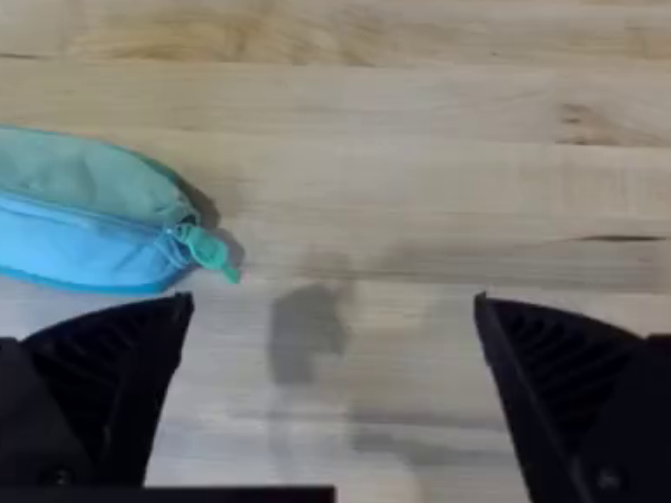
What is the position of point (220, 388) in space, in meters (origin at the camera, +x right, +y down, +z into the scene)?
(-0.072, 0.086, 0.396)

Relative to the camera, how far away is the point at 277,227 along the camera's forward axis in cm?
40.2

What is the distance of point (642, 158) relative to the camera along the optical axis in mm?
400

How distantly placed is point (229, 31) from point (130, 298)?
183mm

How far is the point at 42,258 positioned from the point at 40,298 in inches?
2.28

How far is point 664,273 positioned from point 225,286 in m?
0.274

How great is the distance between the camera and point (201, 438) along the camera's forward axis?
394mm

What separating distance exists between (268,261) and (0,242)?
0.153 meters

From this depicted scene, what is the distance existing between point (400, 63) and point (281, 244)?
0.458ft

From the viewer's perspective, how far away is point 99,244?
0.336 meters

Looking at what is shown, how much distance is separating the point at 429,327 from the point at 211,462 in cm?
16.0

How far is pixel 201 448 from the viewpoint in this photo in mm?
394

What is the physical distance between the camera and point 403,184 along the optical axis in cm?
40.2

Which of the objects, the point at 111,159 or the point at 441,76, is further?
the point at 441,76

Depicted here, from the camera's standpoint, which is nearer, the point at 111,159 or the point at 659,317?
the point at 111,159

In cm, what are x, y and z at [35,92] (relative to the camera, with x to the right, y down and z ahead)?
(-19.6, -10.4, 41.1)

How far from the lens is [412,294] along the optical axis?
0.397m

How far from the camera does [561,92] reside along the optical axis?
1.326ft

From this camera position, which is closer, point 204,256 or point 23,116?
point 204,256

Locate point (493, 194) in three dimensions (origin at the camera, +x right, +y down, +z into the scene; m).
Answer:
(0.100, -0.036, 0.400)

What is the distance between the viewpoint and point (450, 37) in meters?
0.408
